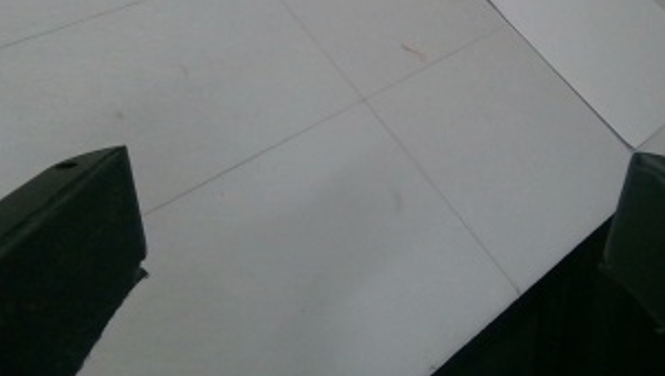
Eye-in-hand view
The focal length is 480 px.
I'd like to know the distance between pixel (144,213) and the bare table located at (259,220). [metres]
0.042 m.
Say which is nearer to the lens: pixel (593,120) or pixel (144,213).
Pixel (144,213).
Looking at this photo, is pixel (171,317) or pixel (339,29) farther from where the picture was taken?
Pixel (339,29).
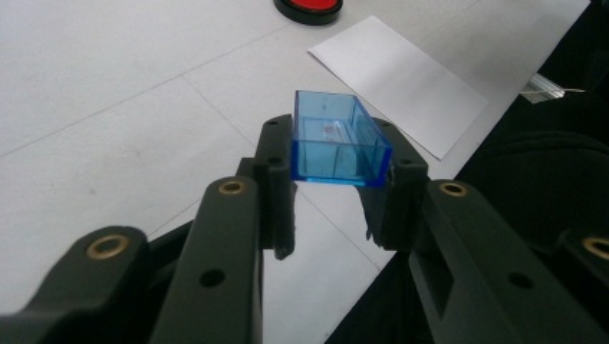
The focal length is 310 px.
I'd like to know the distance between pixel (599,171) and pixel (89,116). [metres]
0.353 m.
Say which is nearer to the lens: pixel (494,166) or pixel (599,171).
Pixel (599,171).
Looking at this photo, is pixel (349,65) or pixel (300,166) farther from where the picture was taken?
Pixel (349,65).
